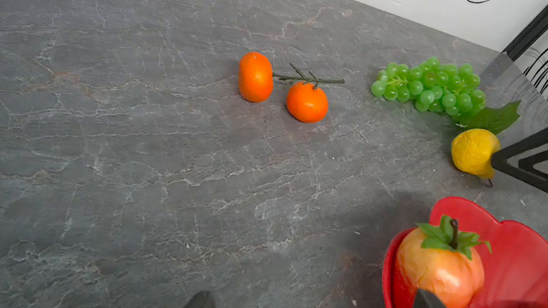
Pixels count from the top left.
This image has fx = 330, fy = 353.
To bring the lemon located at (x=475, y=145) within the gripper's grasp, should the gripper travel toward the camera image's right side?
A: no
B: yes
B
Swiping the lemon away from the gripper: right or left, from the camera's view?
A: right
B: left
A
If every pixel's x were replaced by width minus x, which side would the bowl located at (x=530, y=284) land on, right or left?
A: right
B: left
B
